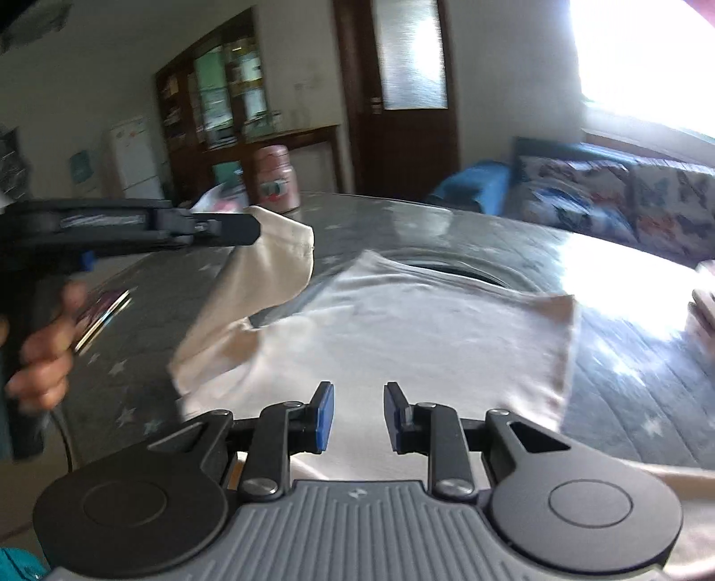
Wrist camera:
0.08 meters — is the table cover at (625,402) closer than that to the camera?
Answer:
no
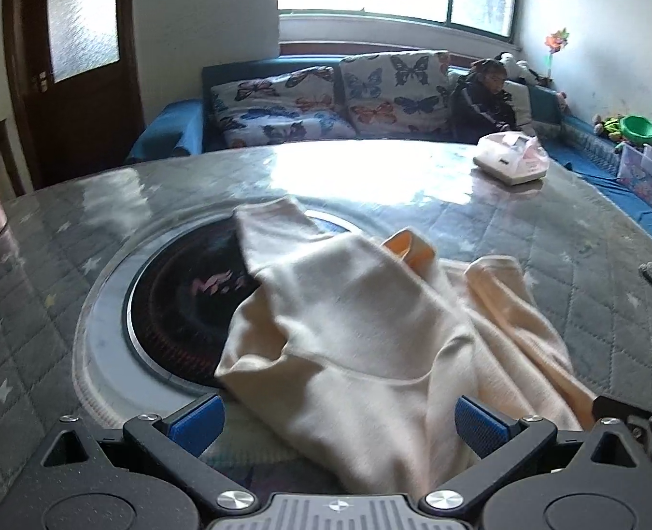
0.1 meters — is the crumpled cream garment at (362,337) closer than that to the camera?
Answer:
no
